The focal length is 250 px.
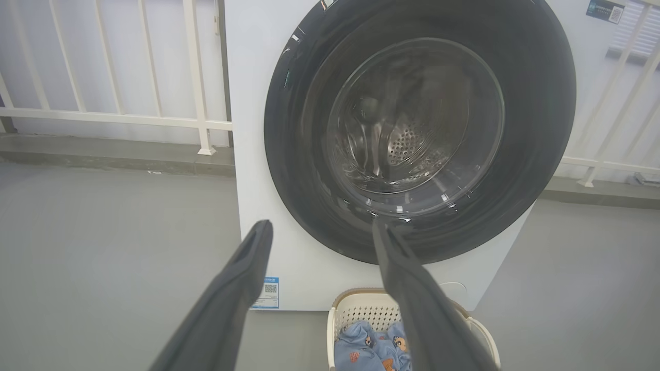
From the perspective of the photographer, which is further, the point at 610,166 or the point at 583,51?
the point at 610,166

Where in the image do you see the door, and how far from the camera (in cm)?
(536, 129), 39.0 cm

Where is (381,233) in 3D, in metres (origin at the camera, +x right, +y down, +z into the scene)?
(0.019, 0.013, 0.096)

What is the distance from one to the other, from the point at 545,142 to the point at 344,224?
35.6 cm

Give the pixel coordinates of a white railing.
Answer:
(113, 119)

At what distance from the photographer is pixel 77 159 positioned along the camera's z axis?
47.43 inches

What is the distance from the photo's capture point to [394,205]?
0.521 metres

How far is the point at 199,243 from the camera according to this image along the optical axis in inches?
32.97

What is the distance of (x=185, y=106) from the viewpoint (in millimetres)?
1231

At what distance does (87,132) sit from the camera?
131.5 centimetres

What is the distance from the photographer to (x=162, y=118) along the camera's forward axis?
122.0cm

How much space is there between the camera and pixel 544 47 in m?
0.328

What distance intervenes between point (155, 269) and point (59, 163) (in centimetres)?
107.1

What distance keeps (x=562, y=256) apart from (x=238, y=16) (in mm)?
1312

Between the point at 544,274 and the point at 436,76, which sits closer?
the point at 436,76

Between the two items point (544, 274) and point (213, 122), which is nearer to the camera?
point (544, 274)

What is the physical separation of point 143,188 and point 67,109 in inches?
23.59

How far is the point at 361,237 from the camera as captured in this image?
481mm

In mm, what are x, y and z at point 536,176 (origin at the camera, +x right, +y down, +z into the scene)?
(348, -38, 421)
